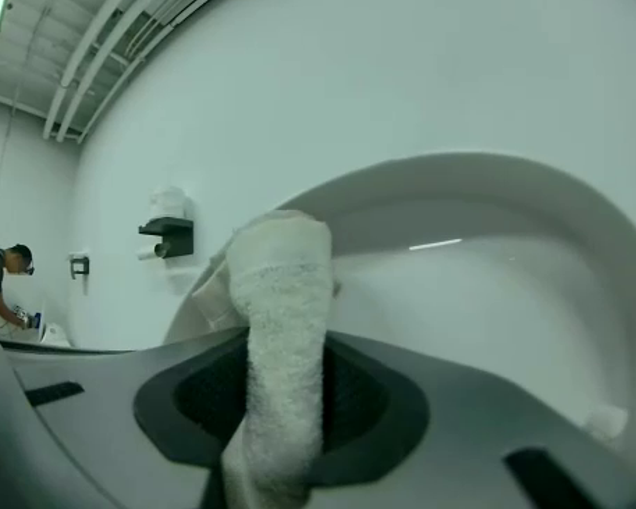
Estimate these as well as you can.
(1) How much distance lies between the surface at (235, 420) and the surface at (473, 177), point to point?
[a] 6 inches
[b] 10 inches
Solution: [a] 6 inches
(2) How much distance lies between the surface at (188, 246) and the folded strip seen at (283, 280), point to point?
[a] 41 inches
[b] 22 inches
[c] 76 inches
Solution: [b] 22 inches
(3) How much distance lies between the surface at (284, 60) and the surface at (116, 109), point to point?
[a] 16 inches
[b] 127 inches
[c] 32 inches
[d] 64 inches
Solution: [d] 64 inches
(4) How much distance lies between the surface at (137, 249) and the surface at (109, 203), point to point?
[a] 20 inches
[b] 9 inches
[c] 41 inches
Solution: [a] 20 inches
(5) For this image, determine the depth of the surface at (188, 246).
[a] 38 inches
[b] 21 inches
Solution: [b] 21 inches
